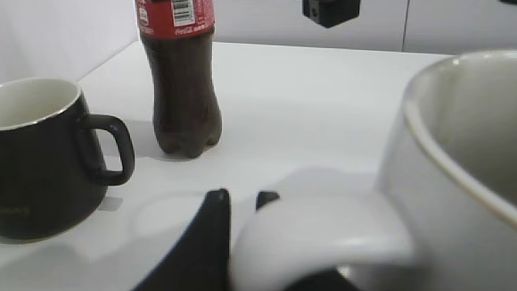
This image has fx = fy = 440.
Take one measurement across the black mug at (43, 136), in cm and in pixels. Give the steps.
Physical size ≈ 11.8 cm
Edges: (27, 78), (70, 227)
Size in pixels = √((70 - 27)² + (227 - 78)²) = 155 px
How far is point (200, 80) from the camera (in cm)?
36.3
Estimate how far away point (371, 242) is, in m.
0.069
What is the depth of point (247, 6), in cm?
64.7
